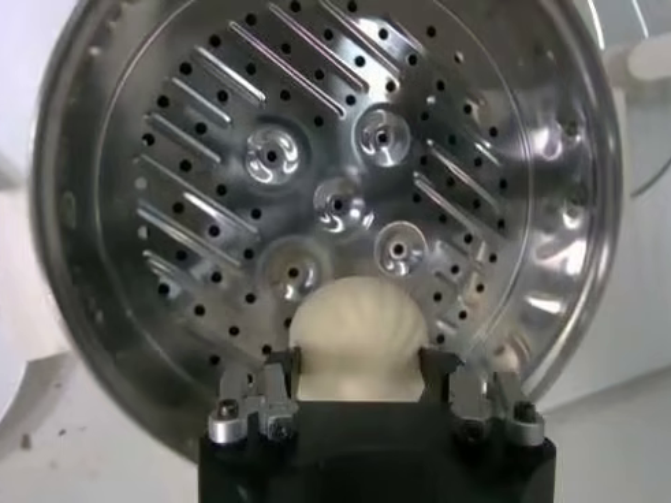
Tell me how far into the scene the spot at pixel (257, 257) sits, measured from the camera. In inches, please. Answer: 11.0 in
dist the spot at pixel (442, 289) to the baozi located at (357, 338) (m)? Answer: 0.112 m
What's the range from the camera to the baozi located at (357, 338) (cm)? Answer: 22.5 cm
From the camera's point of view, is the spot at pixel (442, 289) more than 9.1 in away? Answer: Yes
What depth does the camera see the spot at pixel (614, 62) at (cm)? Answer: 44.5 cm
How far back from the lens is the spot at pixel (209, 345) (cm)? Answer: 27.8 cm
